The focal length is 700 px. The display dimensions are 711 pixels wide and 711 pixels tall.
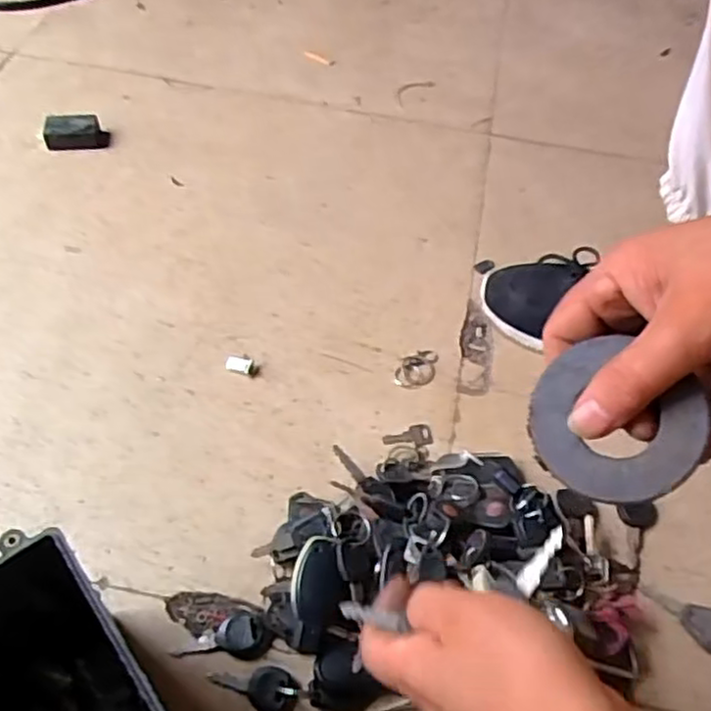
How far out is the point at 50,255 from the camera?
0.67 meters

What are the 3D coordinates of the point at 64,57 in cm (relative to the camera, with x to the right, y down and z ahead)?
(-35.8, -36.6, 85.8)

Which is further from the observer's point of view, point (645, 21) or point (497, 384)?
point (645, 21)

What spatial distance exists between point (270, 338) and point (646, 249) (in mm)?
403

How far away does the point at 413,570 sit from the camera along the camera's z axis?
457 mm

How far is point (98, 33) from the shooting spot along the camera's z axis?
900mm

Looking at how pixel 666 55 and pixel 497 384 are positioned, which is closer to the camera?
pixel 497 384

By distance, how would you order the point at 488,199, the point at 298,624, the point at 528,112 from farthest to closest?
the point at 528,112 → the point at 488,199 → the point at 298,624

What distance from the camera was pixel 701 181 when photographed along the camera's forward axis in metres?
0.49

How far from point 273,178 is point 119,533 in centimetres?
40.6

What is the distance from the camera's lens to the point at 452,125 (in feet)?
2.75

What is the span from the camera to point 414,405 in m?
0.60

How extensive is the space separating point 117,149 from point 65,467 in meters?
0.39

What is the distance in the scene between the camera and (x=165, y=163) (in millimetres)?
760

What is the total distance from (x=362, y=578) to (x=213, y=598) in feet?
0.37

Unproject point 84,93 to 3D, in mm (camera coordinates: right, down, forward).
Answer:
(-318, -307, 820)

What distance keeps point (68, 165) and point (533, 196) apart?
505mm

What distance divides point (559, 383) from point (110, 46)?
0.82m

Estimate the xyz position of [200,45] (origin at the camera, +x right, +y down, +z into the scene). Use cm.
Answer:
(-19.8, -39.6, 89.3)

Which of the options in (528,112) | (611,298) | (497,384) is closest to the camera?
(611,298)

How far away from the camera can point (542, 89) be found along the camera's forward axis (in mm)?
899

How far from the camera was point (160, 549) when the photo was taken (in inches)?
20.01
